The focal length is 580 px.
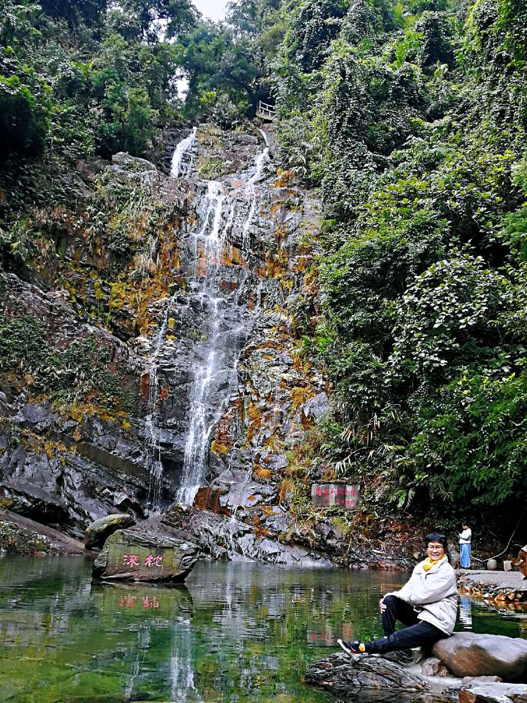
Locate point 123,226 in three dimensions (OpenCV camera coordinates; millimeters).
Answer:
(-5650, -5051, 23900)

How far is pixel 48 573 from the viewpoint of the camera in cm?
1064

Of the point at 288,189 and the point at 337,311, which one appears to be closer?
the point at 337,311

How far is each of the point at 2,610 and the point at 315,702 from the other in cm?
436

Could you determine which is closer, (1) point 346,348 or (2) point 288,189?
(1) point 346,348

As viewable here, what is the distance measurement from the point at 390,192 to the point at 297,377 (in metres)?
7.00

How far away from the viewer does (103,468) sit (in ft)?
57.3

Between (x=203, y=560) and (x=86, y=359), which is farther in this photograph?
(x=86, y=359)

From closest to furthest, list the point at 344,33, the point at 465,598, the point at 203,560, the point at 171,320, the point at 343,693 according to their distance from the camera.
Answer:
1. the point at 343,693
2. the point at 465,598
3. the point at 203,560
4. the point at 171,320
5. the point at 344,33

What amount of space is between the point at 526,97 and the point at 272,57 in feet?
83.7

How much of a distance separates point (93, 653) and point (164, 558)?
5380 mm

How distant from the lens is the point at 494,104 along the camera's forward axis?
19.0m

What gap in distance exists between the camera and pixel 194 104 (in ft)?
121

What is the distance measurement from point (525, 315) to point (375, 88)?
16.1 m

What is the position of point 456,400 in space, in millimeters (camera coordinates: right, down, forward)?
(4739, 1201, 13896)

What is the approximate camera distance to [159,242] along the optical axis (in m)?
23.9

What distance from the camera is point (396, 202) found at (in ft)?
57.5

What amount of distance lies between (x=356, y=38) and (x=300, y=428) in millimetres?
20581

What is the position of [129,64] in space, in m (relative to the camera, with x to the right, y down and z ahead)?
(-7.18, -15.46, 32.03)

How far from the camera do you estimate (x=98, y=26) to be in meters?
35.1

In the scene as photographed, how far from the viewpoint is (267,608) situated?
7671mm

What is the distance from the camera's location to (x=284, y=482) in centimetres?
1805

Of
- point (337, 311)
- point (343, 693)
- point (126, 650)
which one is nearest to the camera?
point (343, 693)
